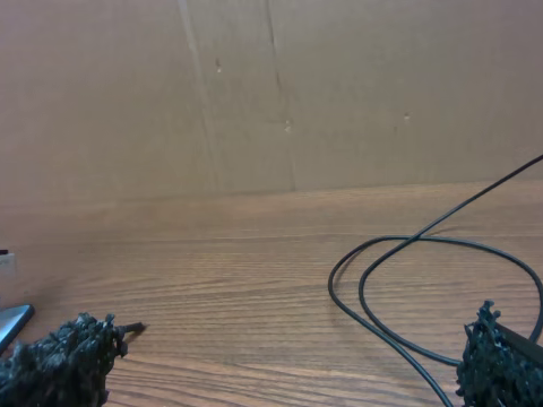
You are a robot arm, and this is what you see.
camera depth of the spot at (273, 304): 0.390 m.
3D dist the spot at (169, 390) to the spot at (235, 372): 0.058 m.
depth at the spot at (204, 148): 0.674 m.
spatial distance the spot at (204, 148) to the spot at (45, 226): 0.346 m.
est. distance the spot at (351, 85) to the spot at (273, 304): 0.354 m.
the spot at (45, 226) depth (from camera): 0.725 m.
